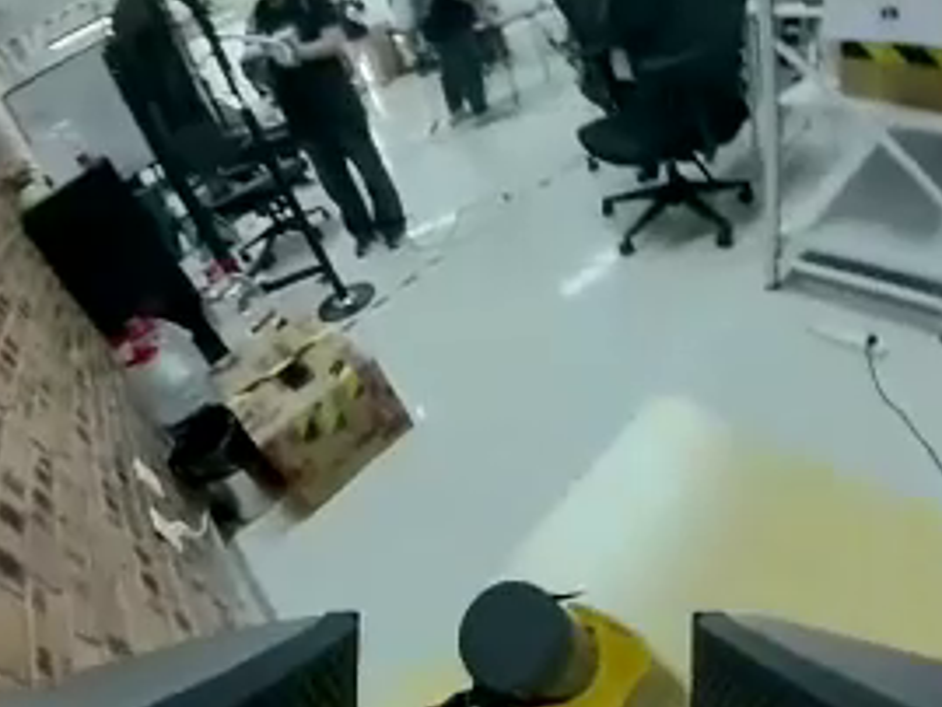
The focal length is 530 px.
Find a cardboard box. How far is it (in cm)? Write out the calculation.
Location: (313, 400)
Edges: (262, 447), (366, 358)
Span in the image = sqrt((366 - 262)**2 + (447 - 358)**2) = 137 px
Actual span ~ 36.6 cm
Distance = focal length * actual span / span in the image = 530 * 36.6 / 137 = 141.6 cm
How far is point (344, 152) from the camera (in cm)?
243.7
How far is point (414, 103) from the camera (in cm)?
437.7
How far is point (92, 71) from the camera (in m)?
2.057
